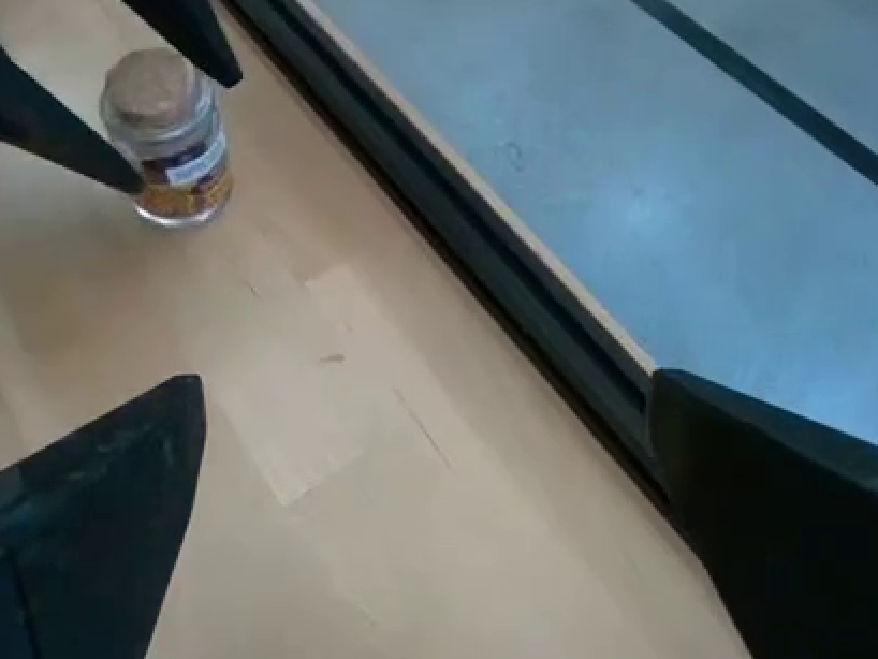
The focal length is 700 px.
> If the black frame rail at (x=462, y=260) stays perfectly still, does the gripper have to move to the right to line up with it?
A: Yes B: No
A
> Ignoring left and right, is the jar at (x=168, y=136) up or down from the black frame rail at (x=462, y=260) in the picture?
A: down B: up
B
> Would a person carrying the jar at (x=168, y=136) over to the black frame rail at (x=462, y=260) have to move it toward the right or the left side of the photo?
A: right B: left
A
